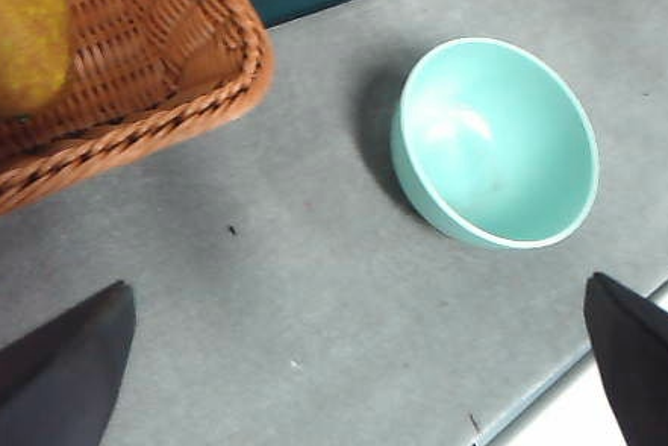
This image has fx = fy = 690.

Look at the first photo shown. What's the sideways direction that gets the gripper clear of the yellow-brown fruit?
Right.
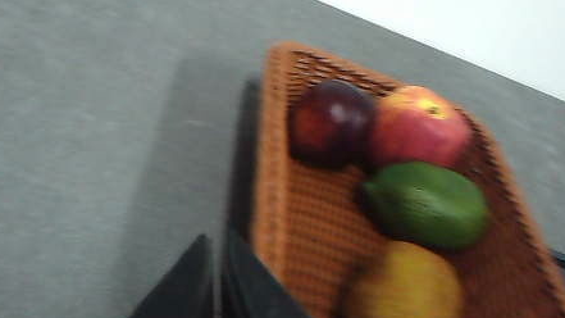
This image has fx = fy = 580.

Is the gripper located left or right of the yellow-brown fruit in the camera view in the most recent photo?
Left.
